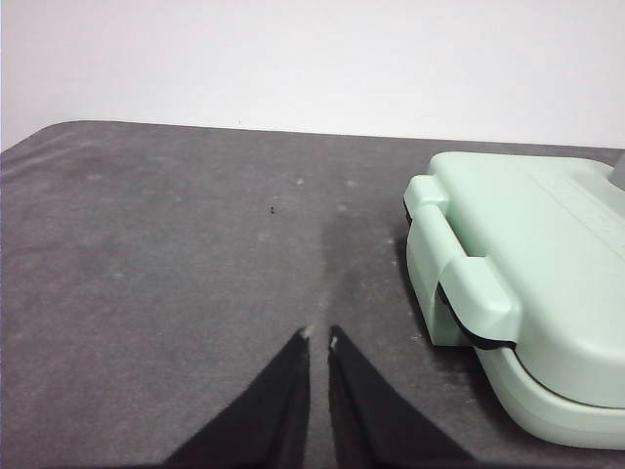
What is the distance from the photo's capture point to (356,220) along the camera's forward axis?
461 millimetres

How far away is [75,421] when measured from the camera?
24.2cm

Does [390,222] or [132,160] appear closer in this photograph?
[390,222]

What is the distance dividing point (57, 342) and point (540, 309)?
28.9 centimetres

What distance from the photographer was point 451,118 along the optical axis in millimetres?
709

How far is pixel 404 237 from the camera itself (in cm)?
43.6

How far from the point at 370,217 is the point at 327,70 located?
302mm

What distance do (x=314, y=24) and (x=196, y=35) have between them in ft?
0.55

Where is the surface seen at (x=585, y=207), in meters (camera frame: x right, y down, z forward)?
(0.183, -0.019, 0.308)

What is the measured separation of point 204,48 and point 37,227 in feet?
1.19

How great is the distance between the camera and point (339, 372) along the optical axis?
0.10 metres

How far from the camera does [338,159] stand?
0.61 m

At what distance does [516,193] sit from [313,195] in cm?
23.7

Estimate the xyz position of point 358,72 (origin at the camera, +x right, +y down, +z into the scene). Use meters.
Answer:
(0.059, -0.244, 0.667)

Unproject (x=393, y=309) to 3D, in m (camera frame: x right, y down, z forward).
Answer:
(0.056, 0.057, 0.339)

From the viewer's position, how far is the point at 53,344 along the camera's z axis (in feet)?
0.95

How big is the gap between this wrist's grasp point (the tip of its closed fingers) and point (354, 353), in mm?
21

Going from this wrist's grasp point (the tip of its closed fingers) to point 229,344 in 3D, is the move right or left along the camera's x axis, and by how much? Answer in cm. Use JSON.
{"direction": "left", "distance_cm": 6.2}

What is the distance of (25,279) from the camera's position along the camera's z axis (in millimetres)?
344

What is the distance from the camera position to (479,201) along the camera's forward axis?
311 mm

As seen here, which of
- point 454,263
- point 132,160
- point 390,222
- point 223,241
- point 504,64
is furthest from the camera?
point 504,64

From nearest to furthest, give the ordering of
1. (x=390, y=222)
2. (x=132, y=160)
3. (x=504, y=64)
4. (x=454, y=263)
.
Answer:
(x=454, y=263) < (x=390, y=222) < (x=132, y=160) < (x=504, y=64)

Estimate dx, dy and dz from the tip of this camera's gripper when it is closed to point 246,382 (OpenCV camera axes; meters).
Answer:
(-0.046, 0.060, 0.148)

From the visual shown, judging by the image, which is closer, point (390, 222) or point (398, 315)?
point (398, 315)

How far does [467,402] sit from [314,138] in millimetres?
505

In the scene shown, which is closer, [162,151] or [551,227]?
[551,227]

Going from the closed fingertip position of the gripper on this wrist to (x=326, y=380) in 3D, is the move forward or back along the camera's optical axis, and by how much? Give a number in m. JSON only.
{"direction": "forward", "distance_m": 0.154}
